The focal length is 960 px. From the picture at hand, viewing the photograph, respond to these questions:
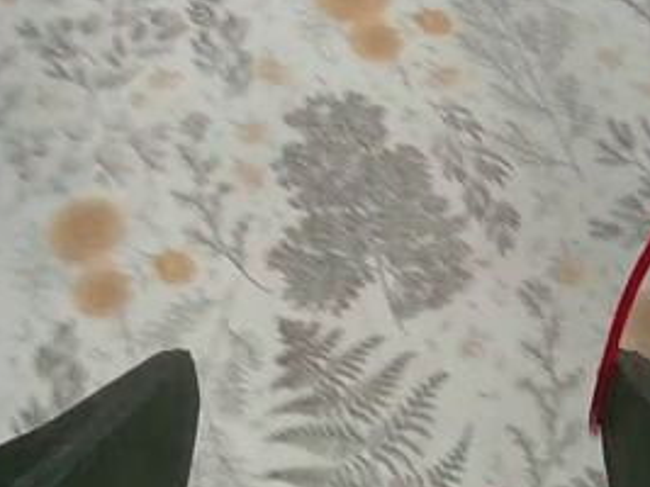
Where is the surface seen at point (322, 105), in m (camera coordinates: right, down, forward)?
(-0.001, -0.080, 0.557)

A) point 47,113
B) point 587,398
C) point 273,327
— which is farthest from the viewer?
point 47,113

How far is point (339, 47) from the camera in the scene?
58.0 cm

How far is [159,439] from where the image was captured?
0.128m

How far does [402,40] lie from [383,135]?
0.241 ft

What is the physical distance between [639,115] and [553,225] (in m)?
0.093

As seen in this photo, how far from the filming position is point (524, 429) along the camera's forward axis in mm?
447

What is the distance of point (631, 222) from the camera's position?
1.646ft

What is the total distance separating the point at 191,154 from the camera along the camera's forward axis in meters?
0.546

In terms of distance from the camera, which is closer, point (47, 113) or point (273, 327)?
point (273, 327)

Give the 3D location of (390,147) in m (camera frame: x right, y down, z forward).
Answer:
(0.038, -0.054, 0.538)

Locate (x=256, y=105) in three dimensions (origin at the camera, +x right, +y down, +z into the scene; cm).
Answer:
(-3.9, -8.0, 56.1)

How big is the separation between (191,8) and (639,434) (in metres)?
0.527

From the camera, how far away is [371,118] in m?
0.550

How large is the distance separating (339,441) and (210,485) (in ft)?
0.205

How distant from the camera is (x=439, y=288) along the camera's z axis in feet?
1.605

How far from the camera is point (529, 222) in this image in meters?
0.506

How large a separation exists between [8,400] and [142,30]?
0.800 ft

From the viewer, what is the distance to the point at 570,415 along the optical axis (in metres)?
0.449

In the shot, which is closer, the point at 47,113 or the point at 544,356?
the point at 544,356

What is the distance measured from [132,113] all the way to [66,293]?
0.119m

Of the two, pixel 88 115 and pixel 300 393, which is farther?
pixel 88 115

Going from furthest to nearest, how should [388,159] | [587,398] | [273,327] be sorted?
[388,159] → [273,327] → [587,398]
